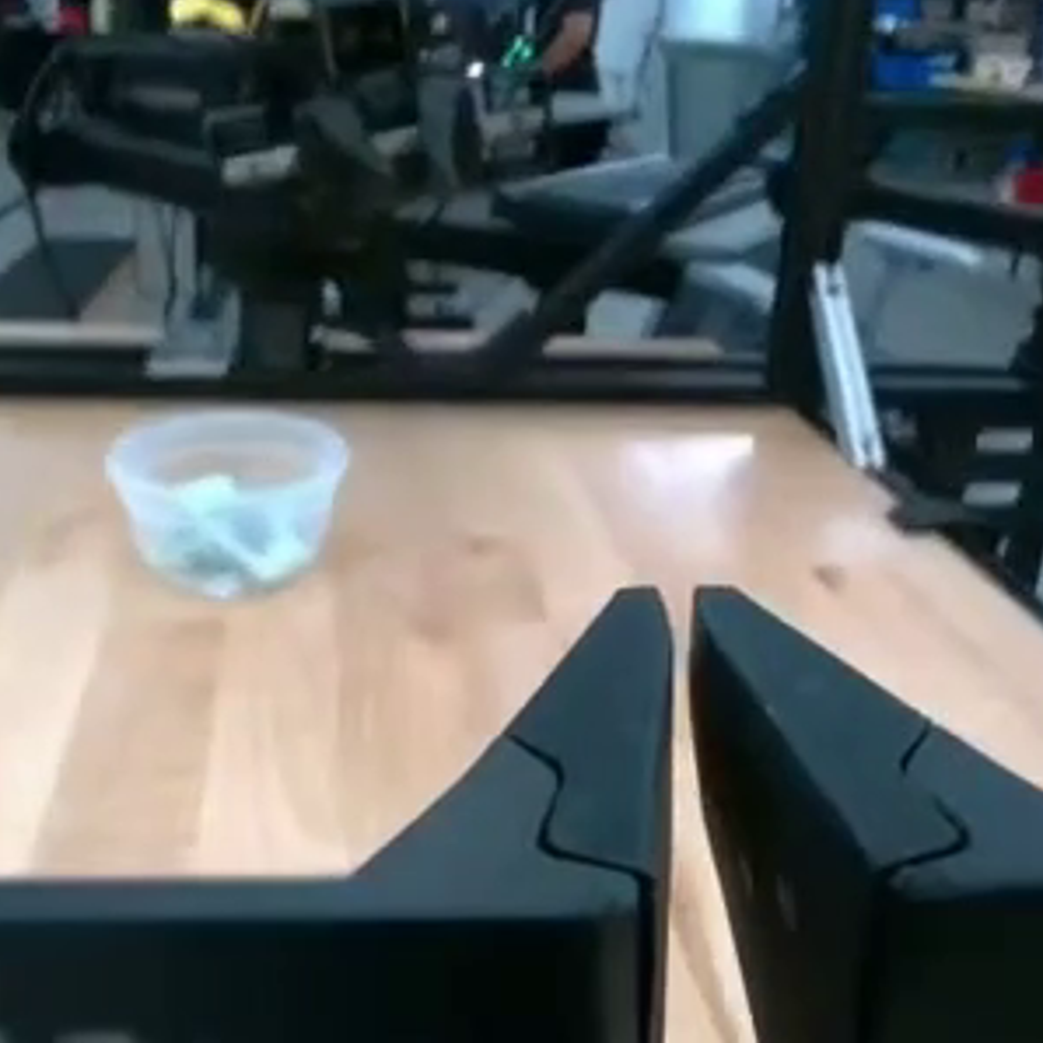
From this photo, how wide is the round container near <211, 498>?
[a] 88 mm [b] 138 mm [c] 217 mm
a
